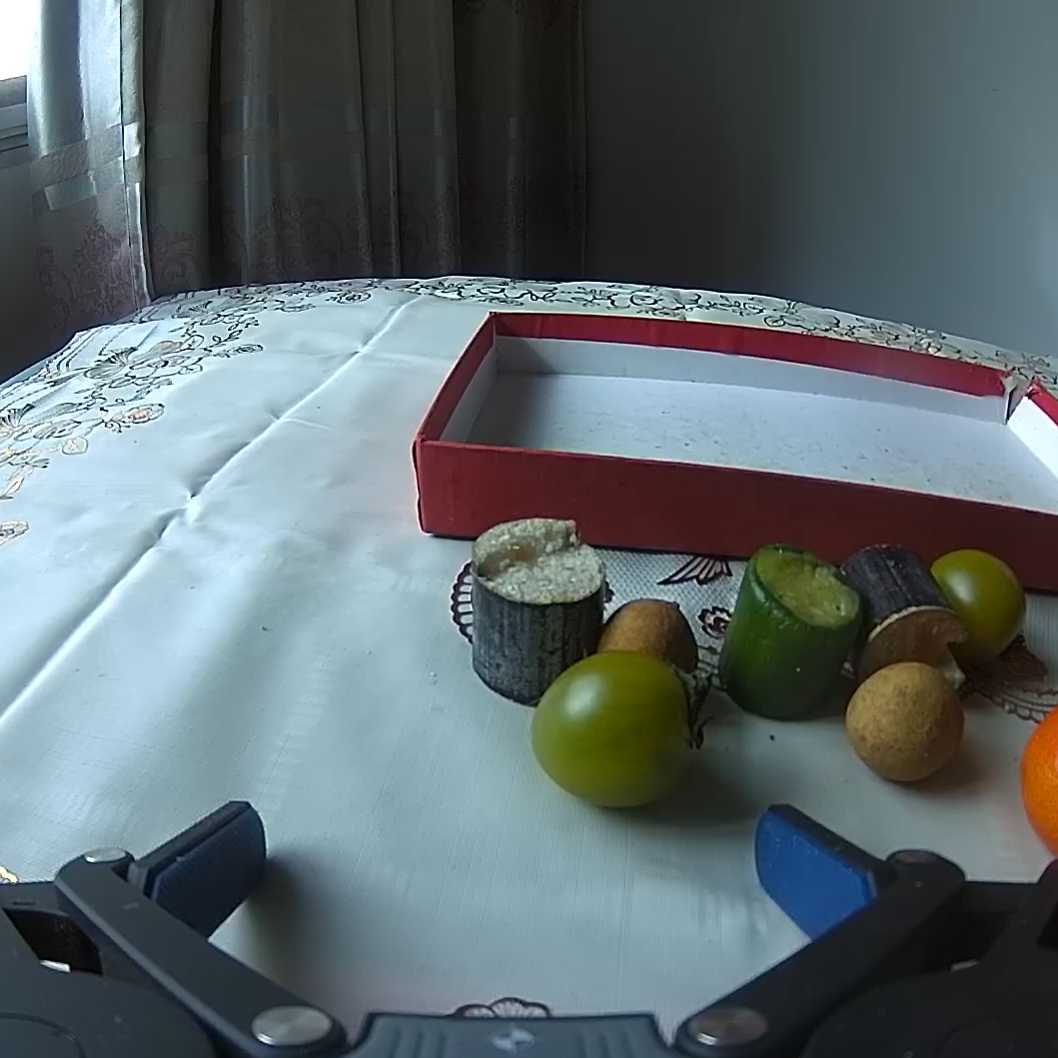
Q1. In the picture, would the green cut cylinder be moved right or left to get to the green tomato at <612, 718>?
A1. Left.

Q2. The green tomato at <612, 718> is the target. Does the red box at <668, 435> need to go farther from the camera or closer to it to reach it? Answer with one word.
A2. Closer.

Q3. Thinking about the green cut cylinder, would the red box at <668, 435> need to go farther away from the camera or closer to the camera to end up in the same spot?
A3. Closer.

Q4. The red box at <668, 435> stays where it is. Does the green tomato at <612, 718> need to move up or down in the image to get there?
A4. Up.

Q5. Is the green tomato at <612, 718> wider than a width of 8 centimetres? Reply YES or NO.
A5. NO.

